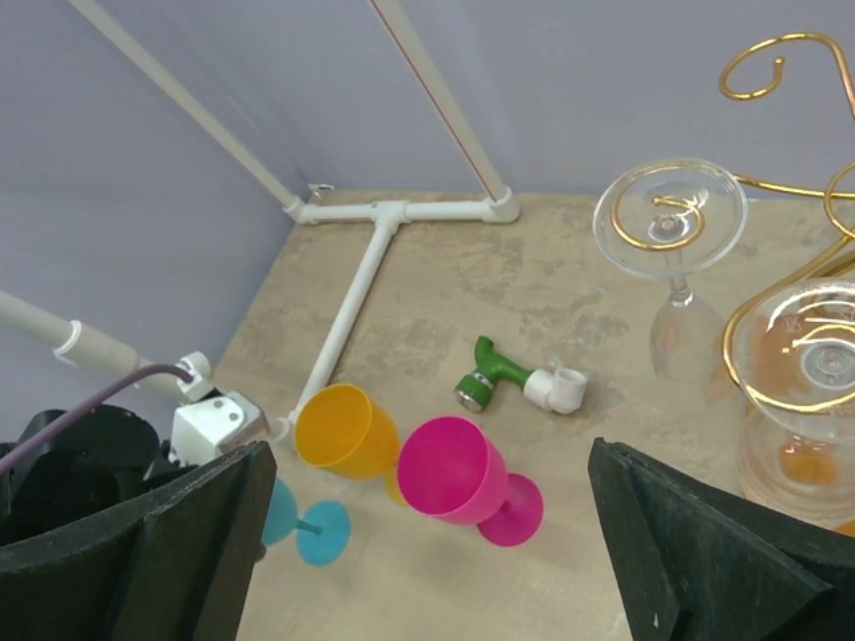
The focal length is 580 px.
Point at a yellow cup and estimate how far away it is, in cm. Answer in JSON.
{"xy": [360, 460], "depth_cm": 53.1}
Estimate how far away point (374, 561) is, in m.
0.637
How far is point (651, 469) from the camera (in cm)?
11.3
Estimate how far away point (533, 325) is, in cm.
69.4
